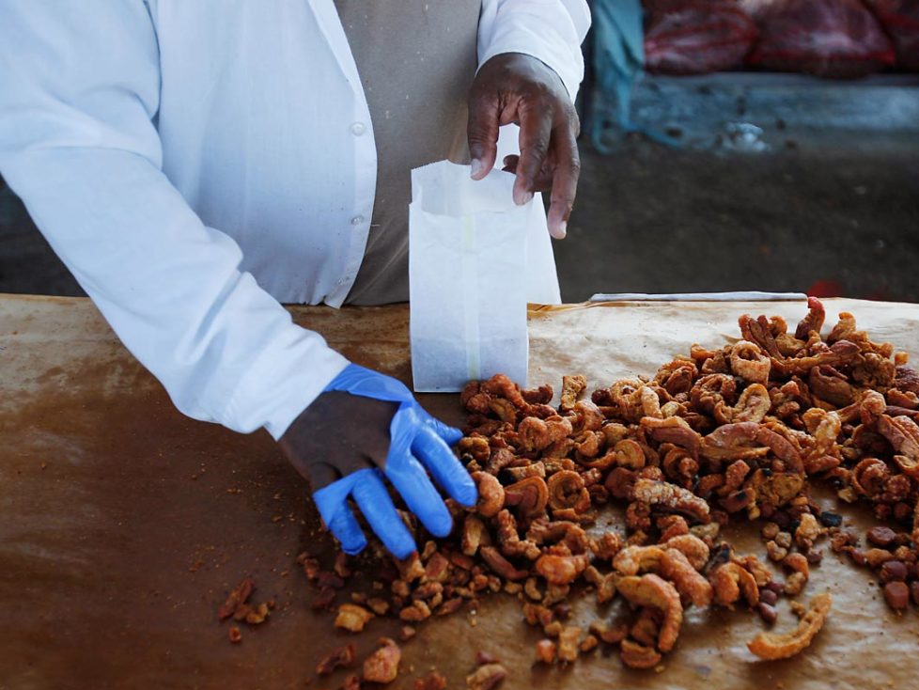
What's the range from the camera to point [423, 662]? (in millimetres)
1112 mm

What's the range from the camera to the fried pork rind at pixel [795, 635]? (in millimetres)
1124 mm

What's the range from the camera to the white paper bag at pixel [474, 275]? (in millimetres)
1320 mm

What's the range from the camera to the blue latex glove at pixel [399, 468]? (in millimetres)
1166 mm

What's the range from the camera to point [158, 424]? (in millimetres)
1348 mm

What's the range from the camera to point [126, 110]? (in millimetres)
1197 mm

